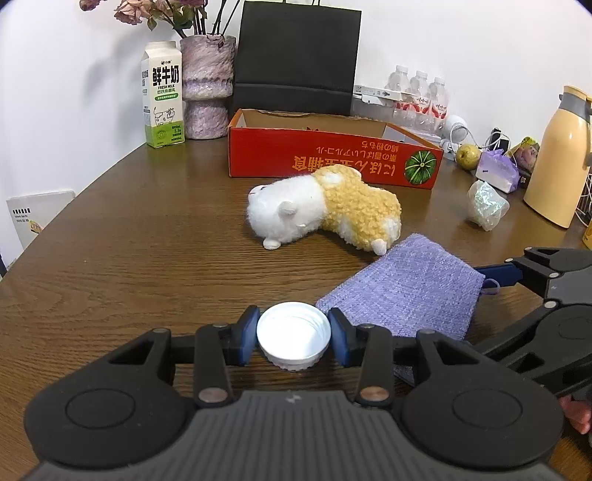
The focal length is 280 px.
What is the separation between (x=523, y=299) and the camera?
0.197 meters

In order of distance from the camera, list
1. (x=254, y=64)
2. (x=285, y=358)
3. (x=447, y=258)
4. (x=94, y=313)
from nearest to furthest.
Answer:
(x=285, y=358) < (x=94, y=313) < (x=447, y=258) < (x=254, y=64)

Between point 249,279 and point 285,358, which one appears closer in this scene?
point 285,358

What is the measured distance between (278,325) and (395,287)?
0.314 feet

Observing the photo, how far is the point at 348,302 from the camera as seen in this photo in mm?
181

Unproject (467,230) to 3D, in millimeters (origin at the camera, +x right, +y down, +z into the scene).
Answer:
(220, -21, 302)

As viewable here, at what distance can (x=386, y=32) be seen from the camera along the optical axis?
1.706 feet

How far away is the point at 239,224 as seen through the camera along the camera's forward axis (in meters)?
0.264

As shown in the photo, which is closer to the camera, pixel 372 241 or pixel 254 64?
pixel 372 241

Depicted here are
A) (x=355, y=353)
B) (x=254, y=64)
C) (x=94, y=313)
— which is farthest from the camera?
(x=254, y=64)

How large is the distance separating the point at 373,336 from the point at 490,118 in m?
0.938

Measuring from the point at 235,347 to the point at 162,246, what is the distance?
6.32 inches

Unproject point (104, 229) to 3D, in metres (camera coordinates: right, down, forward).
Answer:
(-0.198, -0.018, 0.238)

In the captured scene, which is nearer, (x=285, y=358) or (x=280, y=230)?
(x=285, y=358)

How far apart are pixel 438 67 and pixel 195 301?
32.10 inches

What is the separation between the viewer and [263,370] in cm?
13.8

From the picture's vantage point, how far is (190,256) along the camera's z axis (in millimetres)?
217

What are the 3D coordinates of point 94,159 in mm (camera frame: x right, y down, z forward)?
(-592, -259, 627)

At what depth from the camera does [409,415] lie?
0.049 m

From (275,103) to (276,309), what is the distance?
1.652 ft

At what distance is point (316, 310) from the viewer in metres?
0.148

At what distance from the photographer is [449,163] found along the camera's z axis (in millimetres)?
616

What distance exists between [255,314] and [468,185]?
1.740 ft
